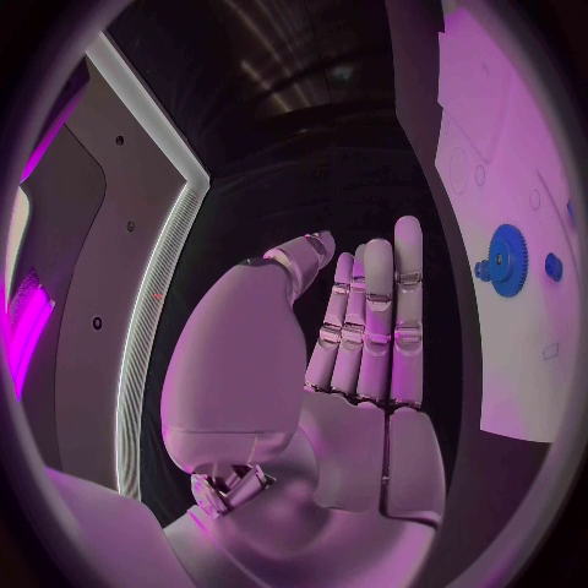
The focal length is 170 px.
Prompt: What's the z-distance of the surface at x=210, y=164 from the camera?
Response: The surface at x=210, y=164 sits 1475 mm from the camera.

Prompt: From where the camera stands, is the surface at x=153, y=309 or the surface at x=339, y=177 closer?
Response: Looking at the surface at x=153, y=309 and the surface at x=339, y=177, what sits nearer the lens is the surface at x=339, y=177.

Prompt: Are the camera and the surface at x=248, y=197 more than 820 mm apart?
Response: Yes

Prompt: ok so the surface at x=184, y=207 and the surface at x=152, y=293, which one is further away from the camera in this shot
Response: Looking at the surface at x=184, y=207 and the surface at x=152, y=293, the one further back is the surface at x=184, y=207.

Prompt: i need the depth for the surface at x=300, y=131
Response: The scene depth at the surface at x=300, y=131 is 1095 mm.

Prompt: How distant is the surface at x=300, y=131 from the surface at x=152, y=293?
Response: In the real scene, the surface at x=152, y=293 and the surface at x=300, y=131 are separated by 1660 mm, point to point.

